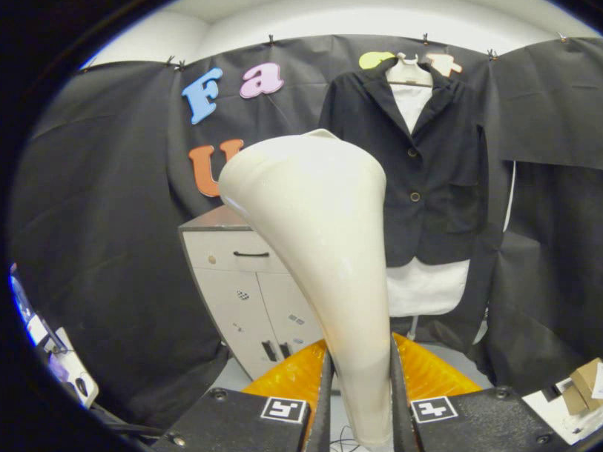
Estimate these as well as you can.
The depth of the point at (363, 141) is 540 millimeters.
The jacket at (432, 173) sits 524 millimeters from the camera.
The z-distance from the camera to the point at (509, 314) is 813 millimeters.
Looking through the camera, the point at (533, 370) is about 497 millimeters away.
The point at (231, 385) lies at roughly 1017 millimeters from the camera.
